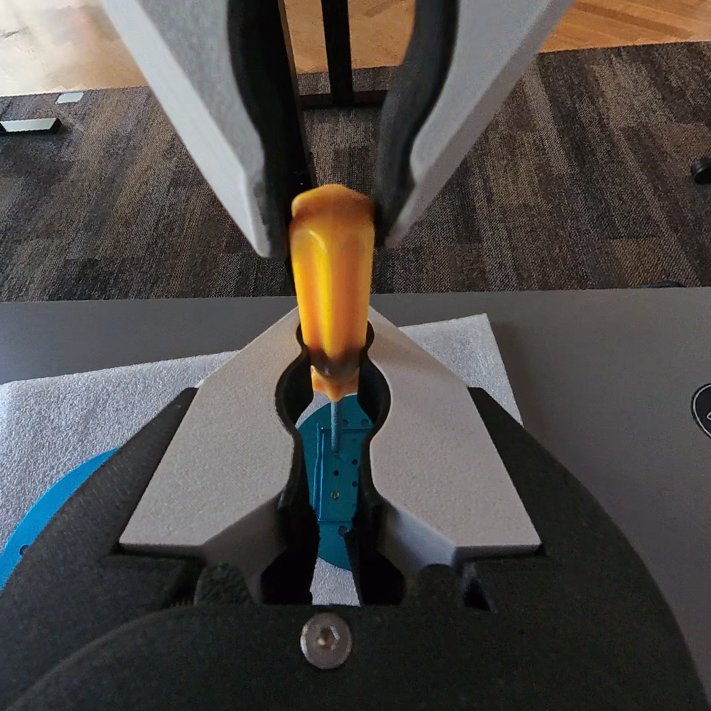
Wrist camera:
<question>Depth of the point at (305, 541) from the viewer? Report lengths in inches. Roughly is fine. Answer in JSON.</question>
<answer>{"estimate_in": 7}</answer>
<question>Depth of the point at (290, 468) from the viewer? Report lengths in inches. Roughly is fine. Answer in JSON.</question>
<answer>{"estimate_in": 3}</answer>
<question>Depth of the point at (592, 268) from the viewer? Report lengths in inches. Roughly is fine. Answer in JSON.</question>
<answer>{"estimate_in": 45}</answer>
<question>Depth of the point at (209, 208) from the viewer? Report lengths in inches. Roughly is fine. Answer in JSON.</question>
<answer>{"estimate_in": 53}</answer>
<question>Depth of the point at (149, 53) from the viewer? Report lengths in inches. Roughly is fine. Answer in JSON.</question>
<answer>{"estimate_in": 2}</answer>
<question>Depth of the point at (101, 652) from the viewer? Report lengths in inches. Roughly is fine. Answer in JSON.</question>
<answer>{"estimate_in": 2}</answer>
